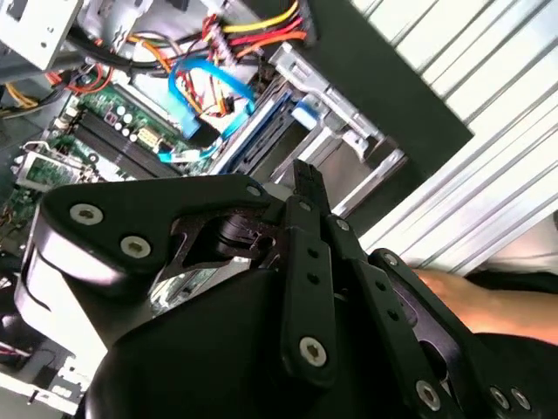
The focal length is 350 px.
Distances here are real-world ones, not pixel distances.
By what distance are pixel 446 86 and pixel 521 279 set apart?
55.2 cm

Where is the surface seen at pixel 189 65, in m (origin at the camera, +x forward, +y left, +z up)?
(0.220, 0.056, 0.091)

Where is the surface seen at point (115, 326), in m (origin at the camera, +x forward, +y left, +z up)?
(0.068, 0.032, -0.023)

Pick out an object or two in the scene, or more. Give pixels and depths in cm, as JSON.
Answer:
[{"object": "disk", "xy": [261, 140], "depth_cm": 22.9}]

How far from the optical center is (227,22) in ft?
0.590

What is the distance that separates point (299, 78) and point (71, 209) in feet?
0.506

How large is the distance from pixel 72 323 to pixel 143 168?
1.107ft

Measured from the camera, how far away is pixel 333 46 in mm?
182

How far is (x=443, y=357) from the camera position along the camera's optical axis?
0.100 meters

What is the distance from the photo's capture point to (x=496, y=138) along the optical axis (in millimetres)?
382

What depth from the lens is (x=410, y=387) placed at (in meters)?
0.067

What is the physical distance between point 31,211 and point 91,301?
43.1 cm

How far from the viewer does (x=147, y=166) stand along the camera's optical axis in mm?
377

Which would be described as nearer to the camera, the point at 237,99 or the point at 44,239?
the point at 44,239

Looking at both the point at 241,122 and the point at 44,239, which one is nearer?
the point at 44,239

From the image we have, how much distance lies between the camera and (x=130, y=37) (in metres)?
0.287

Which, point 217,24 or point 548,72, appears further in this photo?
point 548,72

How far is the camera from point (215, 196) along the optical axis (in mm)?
103
